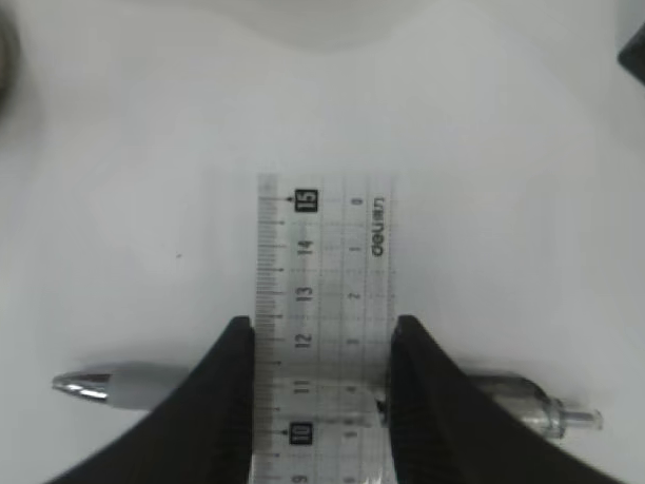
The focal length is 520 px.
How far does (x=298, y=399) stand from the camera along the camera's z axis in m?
0.114

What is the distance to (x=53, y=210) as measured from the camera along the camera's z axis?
140 mm

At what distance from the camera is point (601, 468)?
0.468 ft

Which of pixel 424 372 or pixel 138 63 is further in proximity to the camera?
pixel 138 63

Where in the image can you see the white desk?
[492, 200]

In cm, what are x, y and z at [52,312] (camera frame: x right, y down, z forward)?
(-7.2, 1.9, 14.1)

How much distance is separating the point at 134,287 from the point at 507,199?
103mm

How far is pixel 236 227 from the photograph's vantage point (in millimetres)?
140

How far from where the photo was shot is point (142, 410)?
0.449 ft

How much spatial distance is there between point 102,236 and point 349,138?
0.071 metres

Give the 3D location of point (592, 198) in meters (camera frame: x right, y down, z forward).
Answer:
(0.073, -0.012, 0.140)

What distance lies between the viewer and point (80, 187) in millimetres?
140

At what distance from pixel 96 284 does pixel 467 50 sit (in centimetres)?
11.8

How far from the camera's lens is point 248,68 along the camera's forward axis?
13.8 cm

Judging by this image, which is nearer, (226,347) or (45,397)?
(226,347)

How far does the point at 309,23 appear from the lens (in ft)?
0.452

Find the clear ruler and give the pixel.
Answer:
[324,263]

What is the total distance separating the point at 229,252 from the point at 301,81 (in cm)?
5.0

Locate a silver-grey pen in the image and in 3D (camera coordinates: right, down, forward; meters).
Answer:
(113, 386), at (-0.054, 0.037, 0.137)
